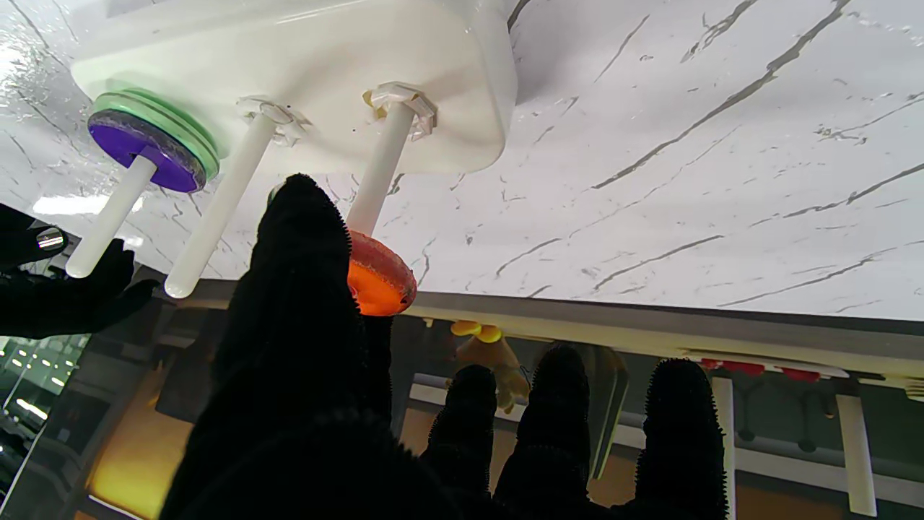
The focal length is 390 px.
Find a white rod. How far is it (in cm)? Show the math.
Pixel: (81, 262)
Edge pixels: (73, 276), (147, 159)
Apparent span = sqrt((147 - 73)**2 + (276 - 159)**2) = 138 px
True span ~ 6.5 cm
Distance = focal length * true span / apparent span = 390 * 6.5 / 138 = 18.4 cm
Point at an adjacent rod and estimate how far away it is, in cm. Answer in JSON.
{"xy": [386, 154], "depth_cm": 14.7}
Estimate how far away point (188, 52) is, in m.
0.154
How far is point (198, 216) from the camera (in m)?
0.437
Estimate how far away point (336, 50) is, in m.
0.135
